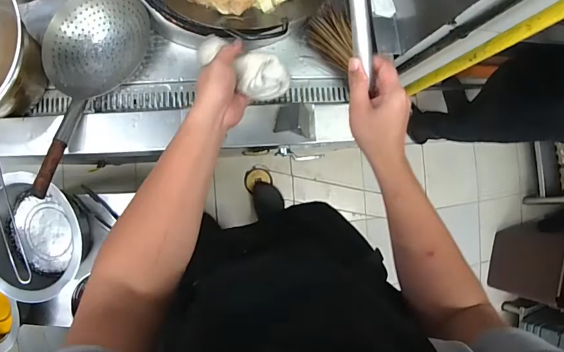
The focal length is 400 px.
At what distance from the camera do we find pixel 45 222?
897mm

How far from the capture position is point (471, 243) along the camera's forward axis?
169.4 cm

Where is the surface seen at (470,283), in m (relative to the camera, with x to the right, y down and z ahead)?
(0.231, 0.138, 0.446)

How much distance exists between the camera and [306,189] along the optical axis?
5.044 feet

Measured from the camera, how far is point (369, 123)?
1.554 ft

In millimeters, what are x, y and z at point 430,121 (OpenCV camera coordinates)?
(612, -212, 1560)

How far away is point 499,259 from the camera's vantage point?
5.423 ft

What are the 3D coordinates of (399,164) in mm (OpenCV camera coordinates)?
(144, -12, 481)

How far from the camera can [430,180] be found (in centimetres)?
157.9

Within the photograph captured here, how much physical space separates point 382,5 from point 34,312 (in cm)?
117.9

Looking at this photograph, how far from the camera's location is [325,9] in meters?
0.770

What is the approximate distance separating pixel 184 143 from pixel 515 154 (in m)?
1.749

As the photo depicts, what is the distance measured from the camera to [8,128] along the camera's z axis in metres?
0.644

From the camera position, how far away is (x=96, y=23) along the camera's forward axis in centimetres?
72.2

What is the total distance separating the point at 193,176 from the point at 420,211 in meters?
0.278
